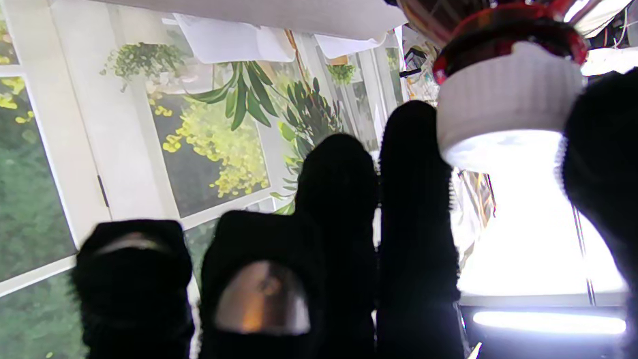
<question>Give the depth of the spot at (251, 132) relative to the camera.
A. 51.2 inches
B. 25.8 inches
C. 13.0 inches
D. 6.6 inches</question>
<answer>B</answer>
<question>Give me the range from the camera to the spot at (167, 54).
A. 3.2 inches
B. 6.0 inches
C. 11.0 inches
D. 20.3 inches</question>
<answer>D</answer>
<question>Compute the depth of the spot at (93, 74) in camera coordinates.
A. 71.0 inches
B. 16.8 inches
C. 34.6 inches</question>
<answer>B</answer>
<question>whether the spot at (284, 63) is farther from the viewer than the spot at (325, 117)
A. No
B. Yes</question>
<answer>A</answer>
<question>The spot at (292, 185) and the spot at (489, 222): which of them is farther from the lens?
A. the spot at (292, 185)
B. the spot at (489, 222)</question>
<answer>B</answer>
